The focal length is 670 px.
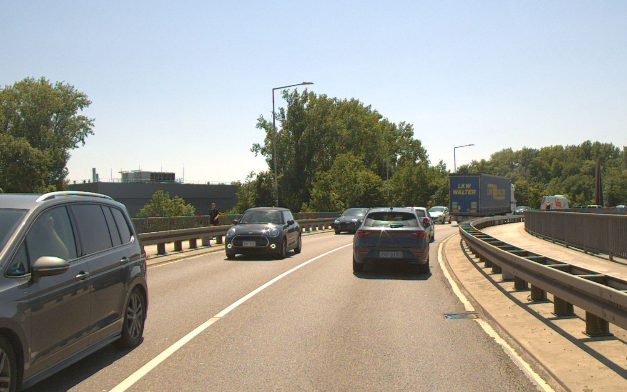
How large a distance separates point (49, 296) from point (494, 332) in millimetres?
4969

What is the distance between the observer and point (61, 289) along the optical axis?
5659 millimetres

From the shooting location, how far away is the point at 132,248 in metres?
7.24

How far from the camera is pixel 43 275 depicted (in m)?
5.47

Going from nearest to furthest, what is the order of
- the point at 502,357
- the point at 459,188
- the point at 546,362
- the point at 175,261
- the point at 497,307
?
the point at 546,362 → the point at 502,357 → the point at 497,307 → the point at 175,261 → the point at 459,188

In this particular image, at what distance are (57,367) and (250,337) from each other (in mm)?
2778

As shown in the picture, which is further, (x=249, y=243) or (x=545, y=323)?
(x=249, y=243)

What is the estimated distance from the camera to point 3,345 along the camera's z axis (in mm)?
4789

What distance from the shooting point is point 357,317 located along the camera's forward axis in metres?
9.22

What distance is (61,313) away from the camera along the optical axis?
5.52 metres

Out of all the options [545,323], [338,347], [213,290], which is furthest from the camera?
[213,290]

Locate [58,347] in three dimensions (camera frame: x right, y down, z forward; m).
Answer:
(-2.04, 1.16, 5.52)

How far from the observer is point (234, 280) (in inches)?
549

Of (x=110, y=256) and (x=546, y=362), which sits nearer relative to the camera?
(x=546, y=362)

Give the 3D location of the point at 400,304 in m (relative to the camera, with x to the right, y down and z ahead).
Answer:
(1.35, 1.60, 10.31)

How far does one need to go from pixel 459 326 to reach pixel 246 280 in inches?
248

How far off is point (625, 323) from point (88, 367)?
16.1 feet

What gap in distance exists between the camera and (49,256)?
569cm

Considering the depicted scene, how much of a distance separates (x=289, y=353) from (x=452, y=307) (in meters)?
3.75

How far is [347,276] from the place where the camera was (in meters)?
14.3

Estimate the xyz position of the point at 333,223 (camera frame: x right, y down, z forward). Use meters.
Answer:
(1.29, 1.67, 43.42)

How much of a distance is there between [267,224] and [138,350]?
42.0 feet
